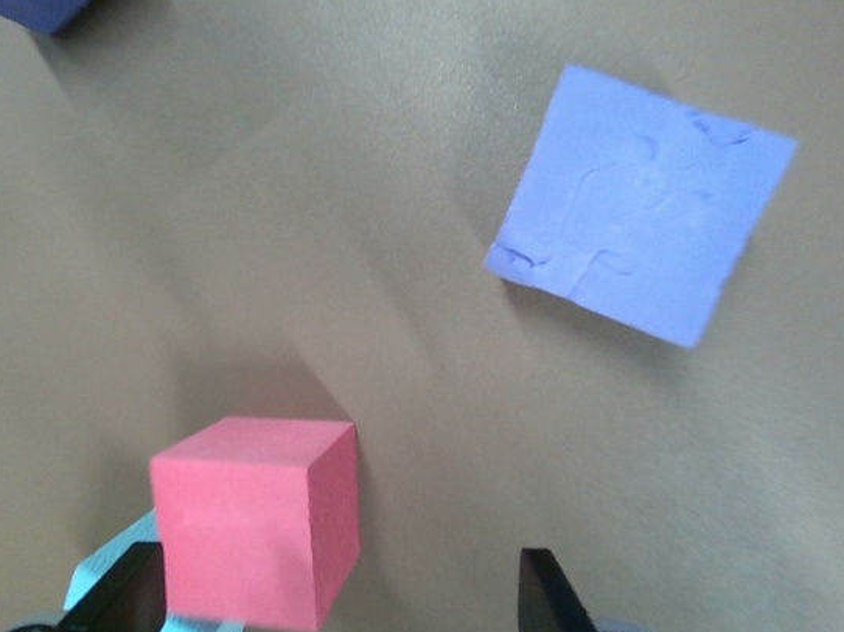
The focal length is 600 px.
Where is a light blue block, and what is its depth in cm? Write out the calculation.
Position in the image: (644, 193)
Edge pixels: (529, 163), (744, 245)
Apparent size = sqrt((744 - 529)^2 + (245 - 163)^2) = 230 px
True size ≈ 6.0 cm
Distance from the camera = focal length * true size / apparent size = 600 * 6.0 / 230 = 15.7 cm
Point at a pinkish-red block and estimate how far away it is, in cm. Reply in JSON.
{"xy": [257, 496], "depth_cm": 20.3}
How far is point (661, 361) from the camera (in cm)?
22.3
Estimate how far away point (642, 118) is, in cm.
15.9
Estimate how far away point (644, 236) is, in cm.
16.2
